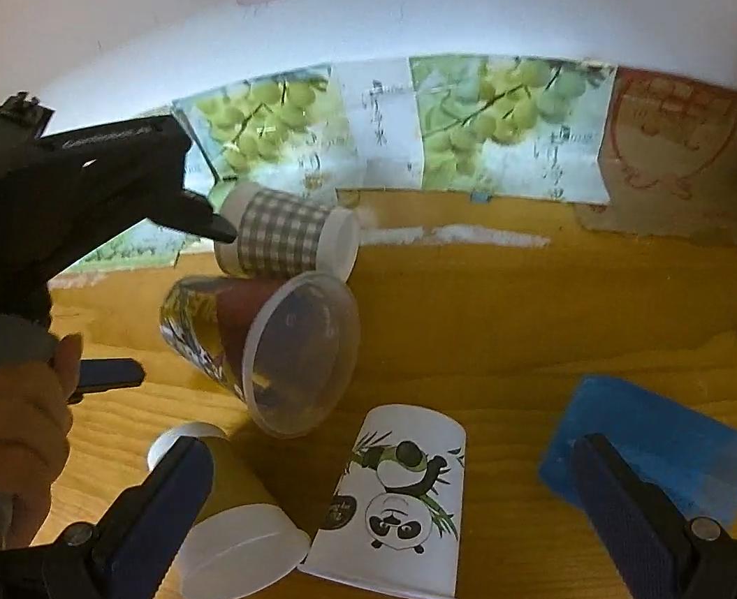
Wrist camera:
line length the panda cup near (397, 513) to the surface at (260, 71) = 32.2 cm
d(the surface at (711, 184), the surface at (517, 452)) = 30.6 cm
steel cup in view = No
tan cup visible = Yes
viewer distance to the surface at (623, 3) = 20.5 cm
